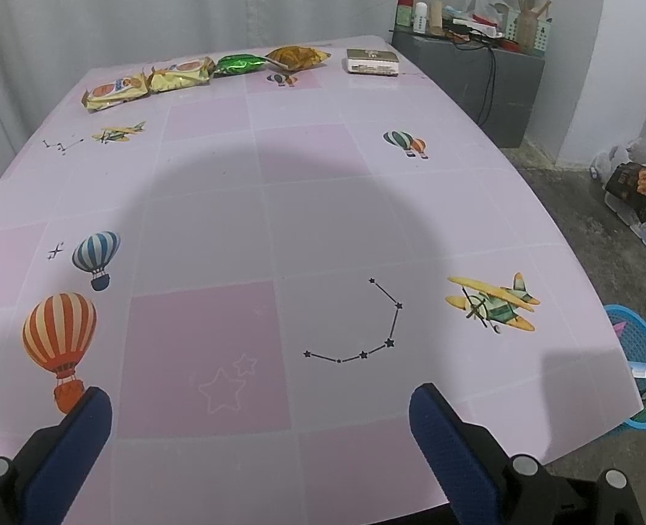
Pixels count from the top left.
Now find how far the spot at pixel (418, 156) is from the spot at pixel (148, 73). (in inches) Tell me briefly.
Approximately 14.7 inches.
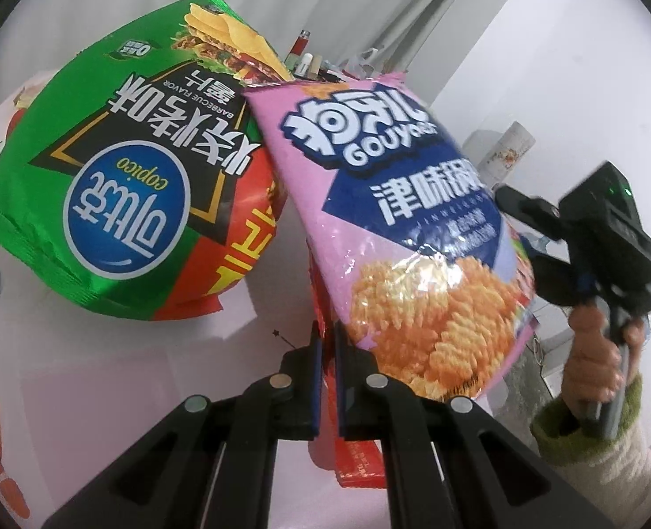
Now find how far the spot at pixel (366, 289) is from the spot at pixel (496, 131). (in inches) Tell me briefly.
Approximately 72.2 inches.
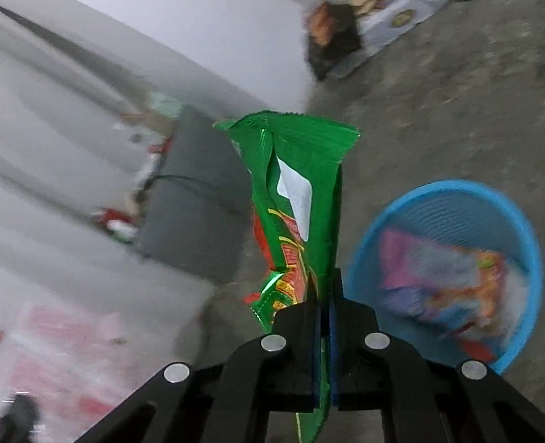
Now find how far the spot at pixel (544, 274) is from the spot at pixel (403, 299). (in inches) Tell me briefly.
Approximately 9.2 inches.
